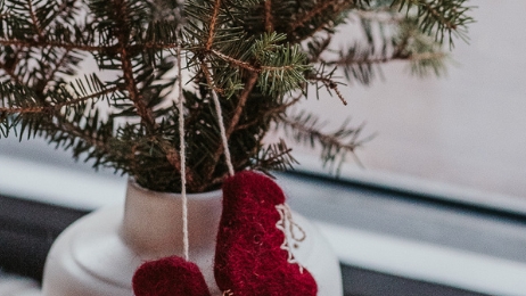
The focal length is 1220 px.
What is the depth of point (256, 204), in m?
0.49
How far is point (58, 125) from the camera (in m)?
0.53
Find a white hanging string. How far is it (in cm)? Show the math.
Location: (183, 156)
Endpoints: (179, 44), (186, 259)
Size in the image = √((186 − 179)² + (259 − 44)²) = 215 px
Actual size ≈ 8.6 cm
Distance from the camera = focal length × actual size ÷ size in the image = 1220 × 8.6 ÷ 215 = 48.8 cm
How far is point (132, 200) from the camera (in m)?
0.53
